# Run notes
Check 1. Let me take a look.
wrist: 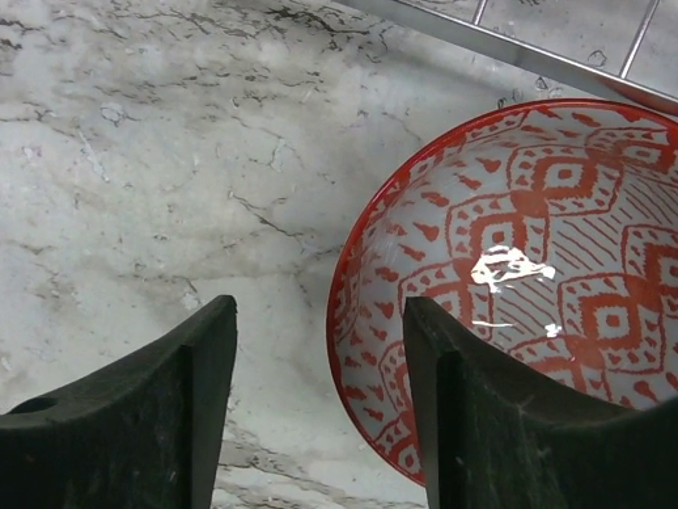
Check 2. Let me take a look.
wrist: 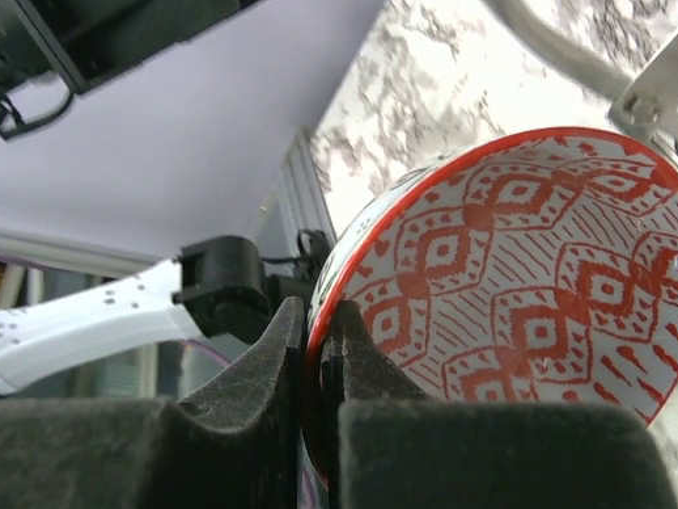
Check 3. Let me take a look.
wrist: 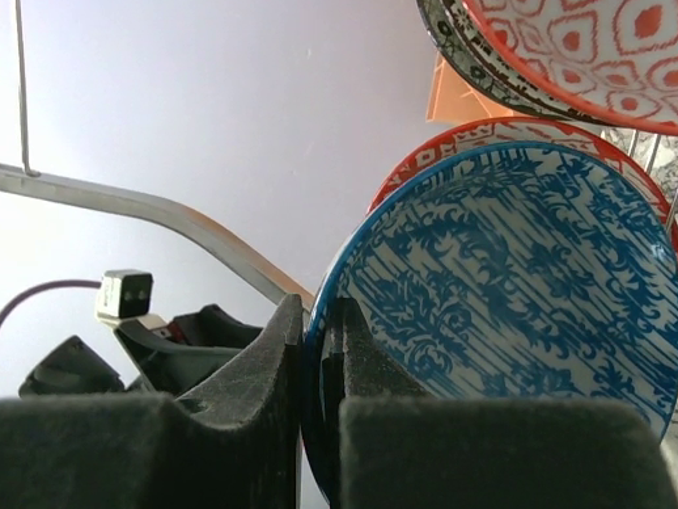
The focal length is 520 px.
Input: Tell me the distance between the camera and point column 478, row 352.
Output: 16.5 cm
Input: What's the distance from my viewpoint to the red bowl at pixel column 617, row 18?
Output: 13.4 cm
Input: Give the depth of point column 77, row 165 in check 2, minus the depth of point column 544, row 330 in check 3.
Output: 51.2 cm
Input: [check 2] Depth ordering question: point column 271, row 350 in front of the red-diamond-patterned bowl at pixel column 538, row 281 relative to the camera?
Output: yes
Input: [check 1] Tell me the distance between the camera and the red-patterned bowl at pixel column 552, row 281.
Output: 17.8 cm
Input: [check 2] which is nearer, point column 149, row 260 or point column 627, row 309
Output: point column 627, row 309
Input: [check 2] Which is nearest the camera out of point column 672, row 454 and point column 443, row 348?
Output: point column 443, row 348
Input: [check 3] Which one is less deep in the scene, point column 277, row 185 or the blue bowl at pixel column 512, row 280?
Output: the blue bowl at pixel column 512, row 280
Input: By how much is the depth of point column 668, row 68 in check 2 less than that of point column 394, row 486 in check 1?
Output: 3.5 cm
